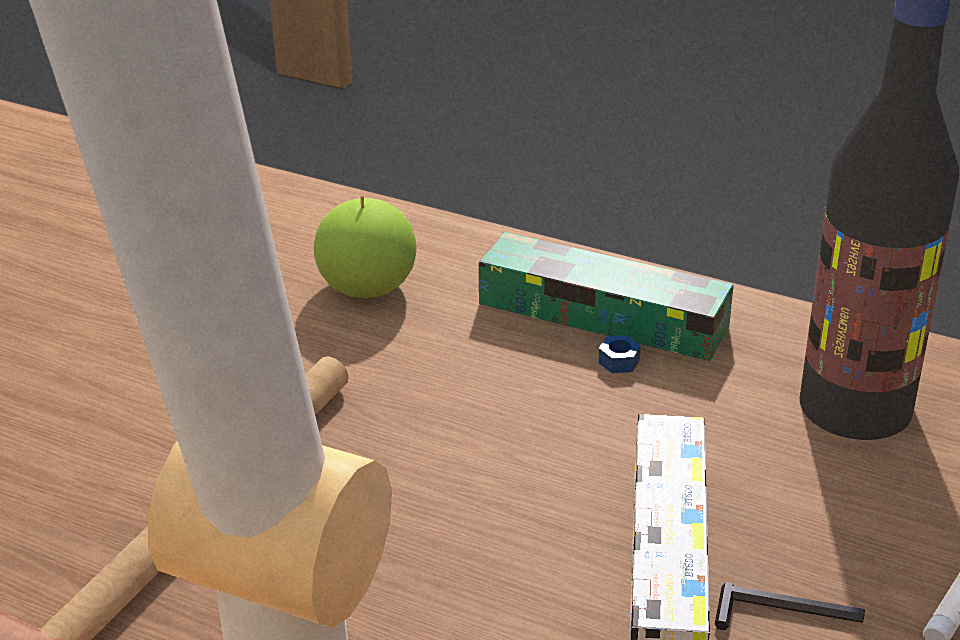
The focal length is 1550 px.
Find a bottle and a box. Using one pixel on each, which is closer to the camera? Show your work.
Bottle: pixel (883, 242), depth ≈ 93.9 cm
Box: pixel (606, 295), depth ≈ 110.4 cm
Depths: 93.9 < 110.4
Closer: bottle
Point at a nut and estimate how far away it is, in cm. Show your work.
Pixel: (619, 354)
Opposite edges: (599, 354), (639, 354)
Size in the image = 639 - 599 = 40 px
Real size ≈ 2.8 cm
Depth = focal length · real size / size in the image = 1550 · 2.8 / 40 = 108.5 cm
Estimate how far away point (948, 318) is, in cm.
275.2
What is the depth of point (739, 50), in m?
3.655
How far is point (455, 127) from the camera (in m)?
3.354
